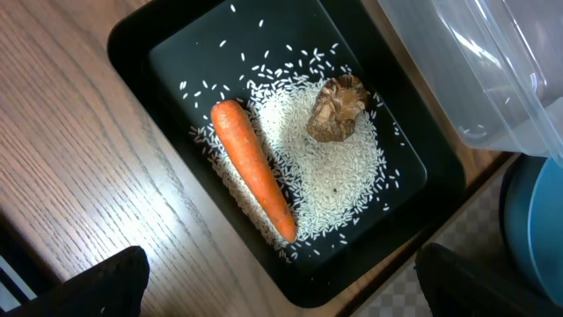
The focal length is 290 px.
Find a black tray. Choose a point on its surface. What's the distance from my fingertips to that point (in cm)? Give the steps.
Where the fingertips would meet: pixel (280, 260), depth ≈ 9.5 cm
Black tray: pixel (164, 52), depth ≈ 24.5 cm
Ahead = object depth - fingertip depth = 24.5 - 9.5 = 15.0 cm
Right of the fingertips ≈ -10.1 cm
Down from the fingertips ≈ -12.6 cm
Straight-line distance = sqrt(ahead^2 + right^2 + down^2) = sqrt(15.0^2 + (-10.1)^2 + (-12.6)^2) = 22.0 cm
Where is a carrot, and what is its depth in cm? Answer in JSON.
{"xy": [231, 122], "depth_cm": 22.5}
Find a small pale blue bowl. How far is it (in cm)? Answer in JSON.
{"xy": [534, 192], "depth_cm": 24.9}
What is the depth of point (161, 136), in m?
0.249
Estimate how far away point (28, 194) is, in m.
0.240
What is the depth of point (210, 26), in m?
0.248
